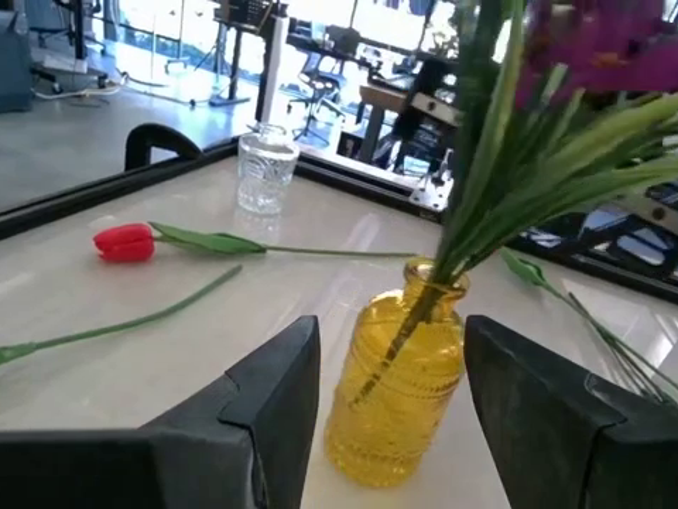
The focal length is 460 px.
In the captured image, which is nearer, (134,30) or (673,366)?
(673,366)

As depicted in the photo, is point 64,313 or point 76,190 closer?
point 64,313

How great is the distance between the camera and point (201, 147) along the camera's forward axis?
66.1 cm

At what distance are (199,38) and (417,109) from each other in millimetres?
4912

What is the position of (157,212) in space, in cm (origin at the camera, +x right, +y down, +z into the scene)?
(-19.4, -4.5, 49.5)

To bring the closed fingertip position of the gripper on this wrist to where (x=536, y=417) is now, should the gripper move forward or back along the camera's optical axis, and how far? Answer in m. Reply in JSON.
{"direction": "back", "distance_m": 0.037}

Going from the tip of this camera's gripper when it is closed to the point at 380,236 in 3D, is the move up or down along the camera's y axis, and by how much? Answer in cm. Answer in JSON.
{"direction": "up", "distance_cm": 4.2}

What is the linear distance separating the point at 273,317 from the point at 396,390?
185 mm

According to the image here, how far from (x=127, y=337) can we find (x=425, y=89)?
26.3 centimetres

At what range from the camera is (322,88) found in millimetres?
4277

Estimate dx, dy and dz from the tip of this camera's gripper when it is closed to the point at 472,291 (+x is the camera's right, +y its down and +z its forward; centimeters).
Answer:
(13.6, 2.2, 39.8)

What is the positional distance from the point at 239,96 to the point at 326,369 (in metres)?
4.904

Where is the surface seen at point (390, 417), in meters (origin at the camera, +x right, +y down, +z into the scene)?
(0.026, 0.081, 0.226)

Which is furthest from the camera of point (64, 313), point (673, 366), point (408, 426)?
point (673, 366)

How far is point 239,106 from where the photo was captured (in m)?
4.899

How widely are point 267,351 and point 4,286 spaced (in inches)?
13.50

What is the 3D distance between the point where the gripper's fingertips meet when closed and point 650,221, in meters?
0.204

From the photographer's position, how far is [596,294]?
578mm

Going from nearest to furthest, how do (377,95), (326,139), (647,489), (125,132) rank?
1. (647,489)
2. (377,95)
3. (125,132)
4. (326,139)

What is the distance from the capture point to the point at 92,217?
1.496 ft

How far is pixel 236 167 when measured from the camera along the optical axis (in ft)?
2.226

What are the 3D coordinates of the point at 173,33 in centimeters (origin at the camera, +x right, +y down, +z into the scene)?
(-163.3, -217.8, 454.0)

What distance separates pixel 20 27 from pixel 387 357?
397.4cm

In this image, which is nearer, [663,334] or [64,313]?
[64,313]

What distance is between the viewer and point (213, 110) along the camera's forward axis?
4.547 m

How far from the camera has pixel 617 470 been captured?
53mm

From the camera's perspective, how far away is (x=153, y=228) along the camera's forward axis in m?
0.415
